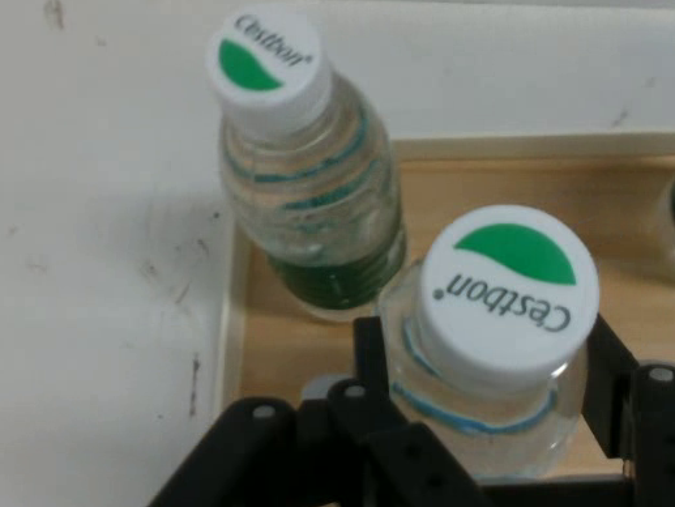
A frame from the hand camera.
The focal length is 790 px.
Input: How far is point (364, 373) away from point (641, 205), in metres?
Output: I get 0.257 m.
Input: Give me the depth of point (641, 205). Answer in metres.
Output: 0.375 m, roughly.
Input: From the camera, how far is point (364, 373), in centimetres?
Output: It's 16.3 cm away.
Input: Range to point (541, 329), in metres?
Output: About 0.151 m.
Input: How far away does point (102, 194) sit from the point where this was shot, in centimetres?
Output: Its depth is about 40.9 cm.
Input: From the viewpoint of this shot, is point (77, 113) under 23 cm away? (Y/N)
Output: N
